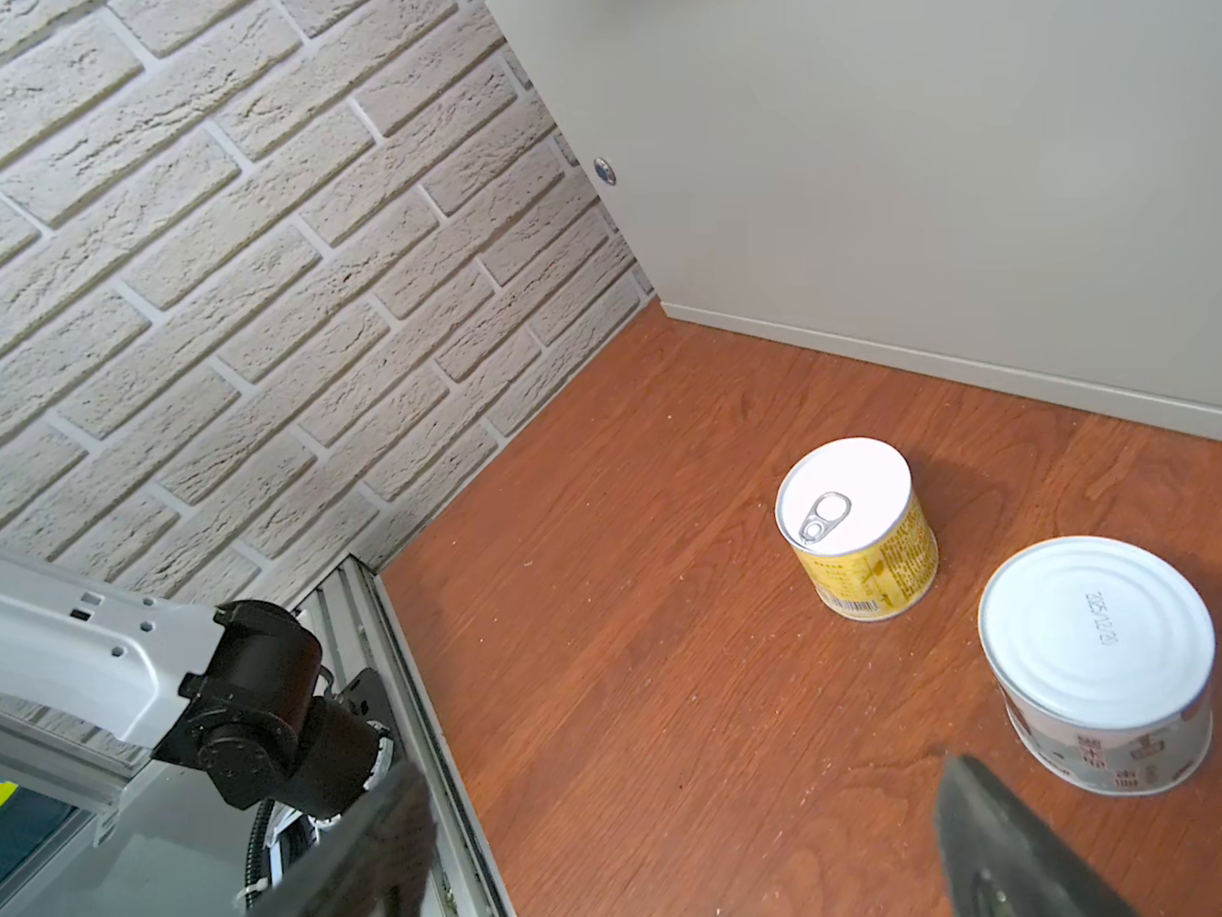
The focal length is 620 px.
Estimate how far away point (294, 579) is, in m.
0.70
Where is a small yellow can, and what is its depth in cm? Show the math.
Position in the image: (849, 513)
Opposite edges: (802, 564), (914, 497)
Apparent size = sqrt((914 - 802)^2 + (564 - 497)^2) = 131 px
Real size ≈ 6.6 cm
Distance = focal length * real size / apparent size = 620 * 6.6 / 131 = 31.2 cm
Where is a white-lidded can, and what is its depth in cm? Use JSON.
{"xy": [1094, 620], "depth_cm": 23.6}
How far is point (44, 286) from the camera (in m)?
0.52
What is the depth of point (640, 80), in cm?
45.0
